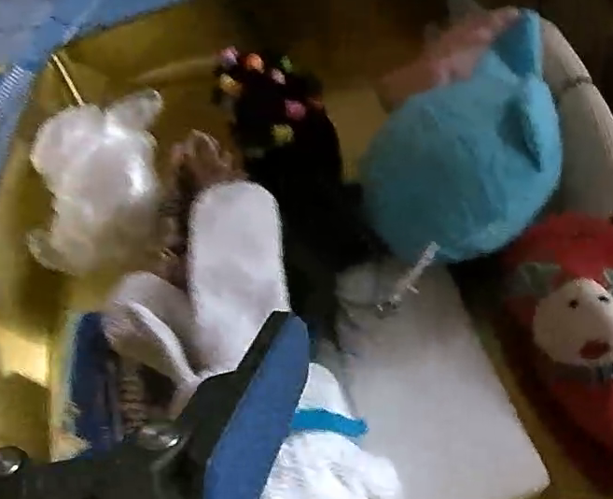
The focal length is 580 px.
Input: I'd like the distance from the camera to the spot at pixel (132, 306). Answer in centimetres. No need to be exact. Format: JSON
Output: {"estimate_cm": 17}
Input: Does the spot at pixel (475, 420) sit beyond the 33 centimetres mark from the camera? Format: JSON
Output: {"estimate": false}
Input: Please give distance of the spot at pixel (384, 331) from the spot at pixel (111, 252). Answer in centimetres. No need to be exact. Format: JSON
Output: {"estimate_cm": 12}
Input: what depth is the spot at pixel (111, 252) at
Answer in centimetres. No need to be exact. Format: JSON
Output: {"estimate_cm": 23}
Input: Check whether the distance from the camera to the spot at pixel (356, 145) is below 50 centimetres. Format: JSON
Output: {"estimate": true}
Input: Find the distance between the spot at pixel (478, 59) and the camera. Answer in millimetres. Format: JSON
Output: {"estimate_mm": 198}
